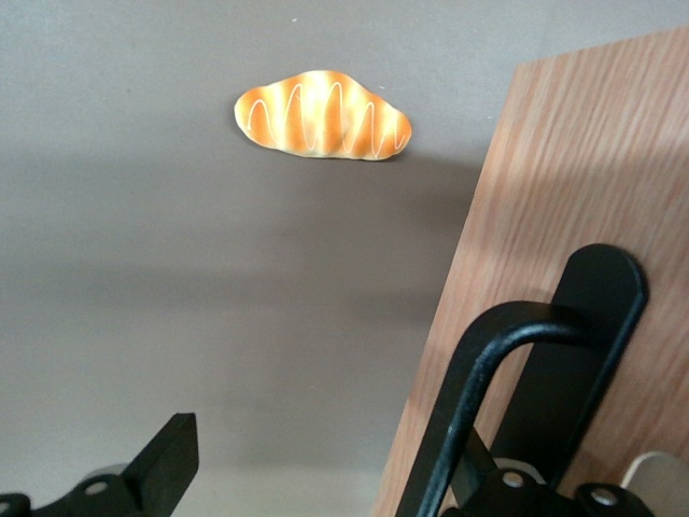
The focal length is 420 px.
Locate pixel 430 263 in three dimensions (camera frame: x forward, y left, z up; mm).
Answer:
(391, -77, 1)

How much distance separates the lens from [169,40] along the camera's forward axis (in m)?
0.30

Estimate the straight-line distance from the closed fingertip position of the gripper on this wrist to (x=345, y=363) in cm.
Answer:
25.6

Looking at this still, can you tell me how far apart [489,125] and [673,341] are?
288mm

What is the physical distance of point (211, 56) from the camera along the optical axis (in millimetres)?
311

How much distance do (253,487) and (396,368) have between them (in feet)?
0.68

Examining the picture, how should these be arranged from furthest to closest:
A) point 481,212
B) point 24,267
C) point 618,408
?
point 24,267 > point 481,212 > point 618,408

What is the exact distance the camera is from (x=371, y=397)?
0.43m

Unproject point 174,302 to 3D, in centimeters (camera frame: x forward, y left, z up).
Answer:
(37.1, 15.4, -3.3)

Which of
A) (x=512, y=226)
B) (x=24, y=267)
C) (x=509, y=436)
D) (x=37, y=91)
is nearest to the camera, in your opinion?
(x=509, y=436)

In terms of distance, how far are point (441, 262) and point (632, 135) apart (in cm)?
26.8

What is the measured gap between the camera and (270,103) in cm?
29.8

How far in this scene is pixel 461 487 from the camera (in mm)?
122

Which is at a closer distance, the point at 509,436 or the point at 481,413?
the point at 509,436

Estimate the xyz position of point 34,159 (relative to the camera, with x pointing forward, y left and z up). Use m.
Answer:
(0.318, 0.240, 0.080)

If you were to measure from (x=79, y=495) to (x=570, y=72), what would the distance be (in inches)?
7.92

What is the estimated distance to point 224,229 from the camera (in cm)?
35.6

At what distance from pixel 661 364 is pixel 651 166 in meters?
0.06

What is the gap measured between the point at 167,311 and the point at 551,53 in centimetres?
39.7

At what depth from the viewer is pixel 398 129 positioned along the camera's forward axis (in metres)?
0.32

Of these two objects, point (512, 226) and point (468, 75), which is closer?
point (512, 226)

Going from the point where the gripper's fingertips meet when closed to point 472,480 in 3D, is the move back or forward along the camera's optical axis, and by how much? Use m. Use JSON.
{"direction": "back", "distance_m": 0.050}

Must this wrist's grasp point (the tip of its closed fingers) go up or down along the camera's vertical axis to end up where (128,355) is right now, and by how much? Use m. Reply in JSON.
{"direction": "down", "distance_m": 0.032}

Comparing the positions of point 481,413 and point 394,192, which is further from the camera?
point 394,192

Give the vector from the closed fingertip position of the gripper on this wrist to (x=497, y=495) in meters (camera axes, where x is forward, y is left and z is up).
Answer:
(-0.067, -0.047, -0.001)

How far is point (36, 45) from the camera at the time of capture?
0.967 ft

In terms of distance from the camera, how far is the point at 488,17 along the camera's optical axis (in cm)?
32.9
